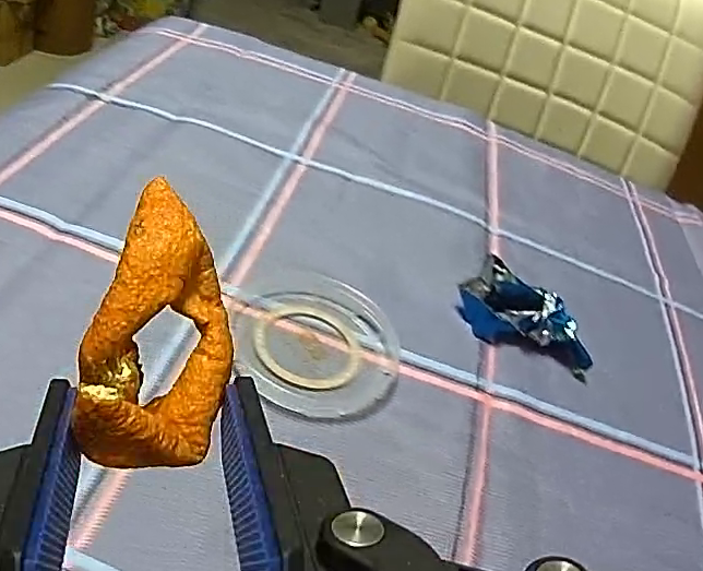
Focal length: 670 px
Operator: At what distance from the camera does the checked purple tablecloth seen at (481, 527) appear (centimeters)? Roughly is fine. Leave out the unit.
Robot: 29
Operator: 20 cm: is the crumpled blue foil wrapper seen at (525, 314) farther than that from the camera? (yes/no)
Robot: yes
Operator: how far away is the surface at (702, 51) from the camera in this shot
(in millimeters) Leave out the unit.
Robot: 703
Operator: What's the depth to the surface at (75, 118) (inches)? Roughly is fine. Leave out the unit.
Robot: 17
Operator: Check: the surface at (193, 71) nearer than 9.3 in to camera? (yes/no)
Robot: no
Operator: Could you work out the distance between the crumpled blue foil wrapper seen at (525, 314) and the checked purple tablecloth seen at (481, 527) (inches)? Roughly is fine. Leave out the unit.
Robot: 5
